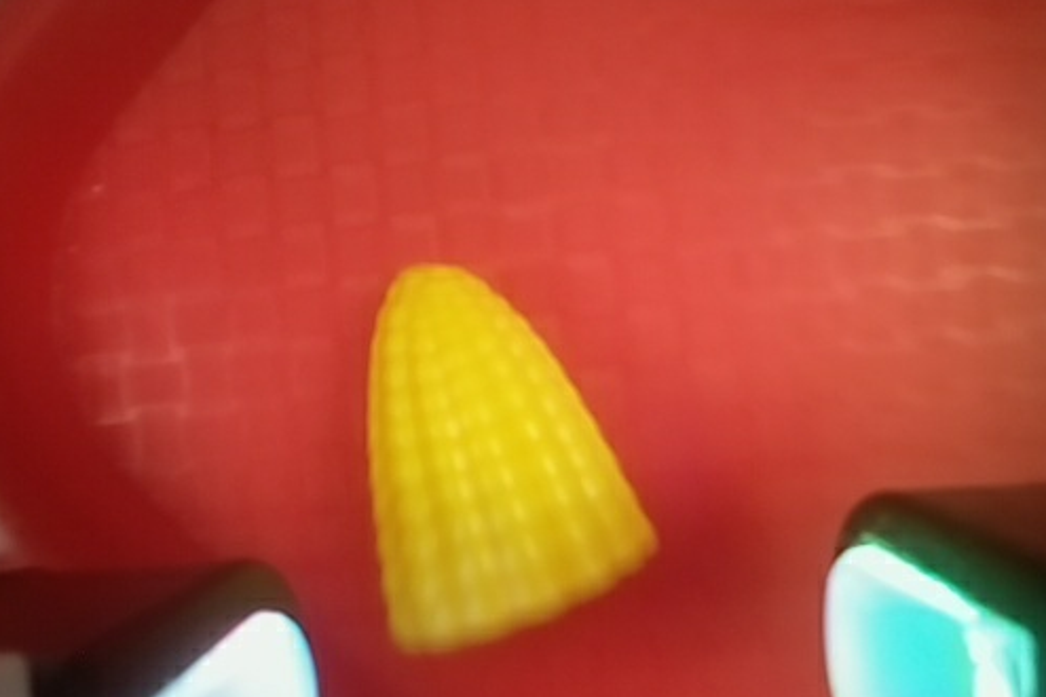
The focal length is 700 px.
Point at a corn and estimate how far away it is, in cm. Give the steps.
Pixel: (510, 514)
Edge pixels: (373, 497), (577, 394)
Apparent size = sqrt((577 - 373)**2 + (497 - 394)**2) = 229 px
Actual size ~ 2.6 cm
Distance from the camera = focal length * actual size / apparent size = 700 * 2.6 / 229 = 7.9 cm
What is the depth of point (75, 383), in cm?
9.7
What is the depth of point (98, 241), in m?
0.098
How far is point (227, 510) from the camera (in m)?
0.098
